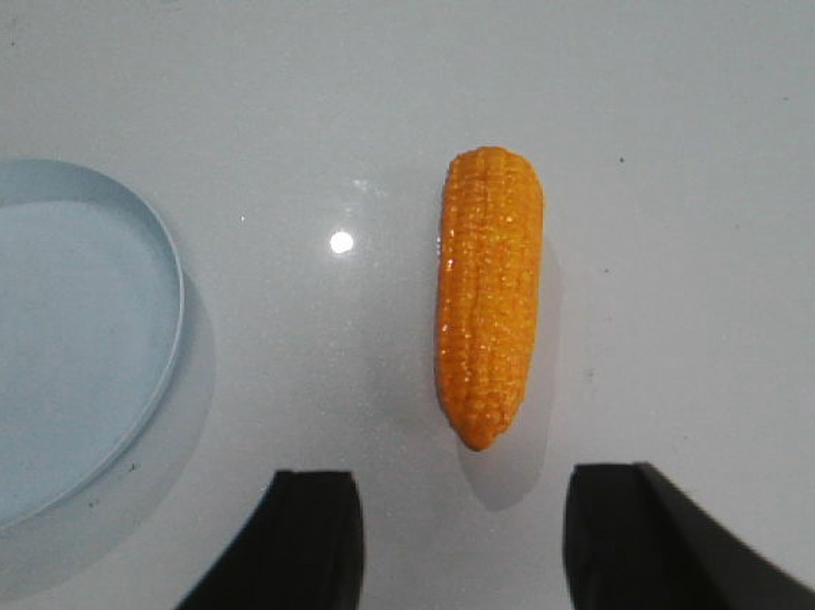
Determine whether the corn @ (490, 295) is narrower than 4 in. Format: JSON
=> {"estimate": true}
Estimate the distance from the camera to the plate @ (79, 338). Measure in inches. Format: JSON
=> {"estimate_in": 12.9}
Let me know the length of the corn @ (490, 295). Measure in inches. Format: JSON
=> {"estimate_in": 5.2}
